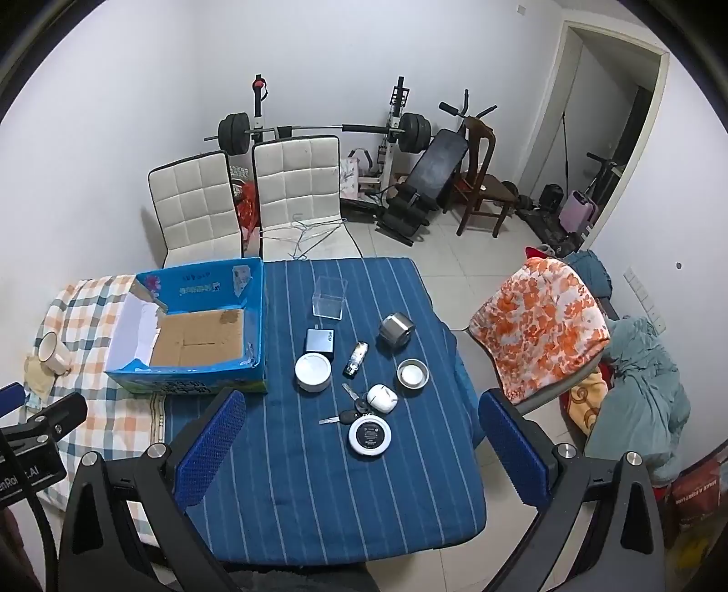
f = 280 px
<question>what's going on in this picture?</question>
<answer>two robot grippers are poised over a cloth-covered table with small items and a box on it, in a room with chairs and gym equipment.</answer>
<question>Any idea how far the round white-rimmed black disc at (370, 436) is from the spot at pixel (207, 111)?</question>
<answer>219 cm</answer>
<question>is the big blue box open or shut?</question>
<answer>open at the top</answer>
